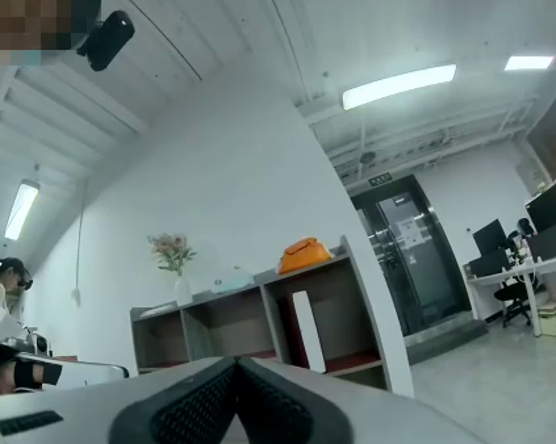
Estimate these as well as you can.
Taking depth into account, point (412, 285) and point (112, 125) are 429.4 centimetres apart.
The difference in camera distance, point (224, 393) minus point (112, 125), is -129.9 centimetres.
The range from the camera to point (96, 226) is 120.2 centimetres.
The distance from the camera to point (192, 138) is 111.2 centimetres.
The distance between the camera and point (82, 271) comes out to 110.3 centimetres.
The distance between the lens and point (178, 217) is 91.8 centimetres.
